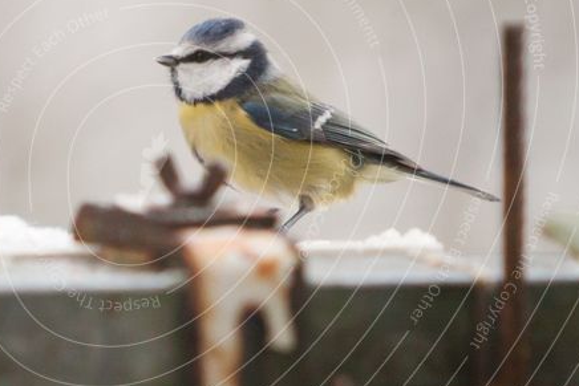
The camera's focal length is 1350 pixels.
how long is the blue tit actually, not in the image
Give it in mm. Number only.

116

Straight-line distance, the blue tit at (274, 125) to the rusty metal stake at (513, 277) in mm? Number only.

93

